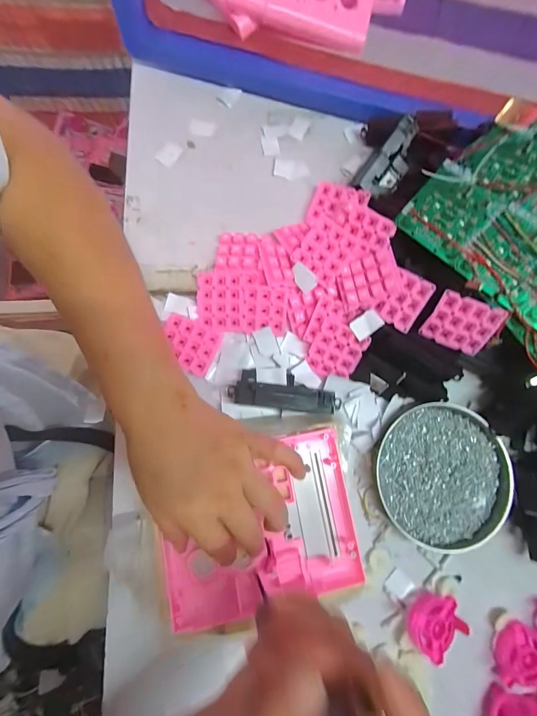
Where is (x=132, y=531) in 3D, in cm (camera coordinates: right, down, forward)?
(-12.0, 15.2, 28.7)

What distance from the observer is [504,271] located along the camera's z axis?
12.04 inches

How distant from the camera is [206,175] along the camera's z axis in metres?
0.381

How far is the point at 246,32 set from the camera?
38.9cm

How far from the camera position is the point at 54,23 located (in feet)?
2.684

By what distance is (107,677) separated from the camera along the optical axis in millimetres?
284

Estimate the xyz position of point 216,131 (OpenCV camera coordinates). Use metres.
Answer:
(-0.062, -0.273, 0.394)

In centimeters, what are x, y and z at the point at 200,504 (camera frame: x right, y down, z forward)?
(-4.6, 9.9, 22.1)

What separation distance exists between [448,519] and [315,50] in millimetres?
540

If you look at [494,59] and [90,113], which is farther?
[90,113]

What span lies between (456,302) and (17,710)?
0.762m

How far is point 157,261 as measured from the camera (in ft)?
1.139

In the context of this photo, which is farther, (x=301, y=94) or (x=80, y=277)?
(x=301, y=94)

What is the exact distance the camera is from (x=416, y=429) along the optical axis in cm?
33.7

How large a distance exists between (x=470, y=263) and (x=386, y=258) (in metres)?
0.079

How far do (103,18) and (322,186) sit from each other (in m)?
0.900

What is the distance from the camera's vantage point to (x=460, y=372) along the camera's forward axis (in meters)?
0.330

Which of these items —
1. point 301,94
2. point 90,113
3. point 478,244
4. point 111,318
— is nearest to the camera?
point 111,318

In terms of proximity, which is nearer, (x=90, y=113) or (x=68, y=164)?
(x=68, y=164)

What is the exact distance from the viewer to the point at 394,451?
332 millimetres

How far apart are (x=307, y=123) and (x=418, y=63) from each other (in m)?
0.167

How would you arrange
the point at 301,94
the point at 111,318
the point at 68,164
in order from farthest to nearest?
the point at 301,94
the point at 68,164
the point at 111,318

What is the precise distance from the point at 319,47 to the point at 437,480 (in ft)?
1.669
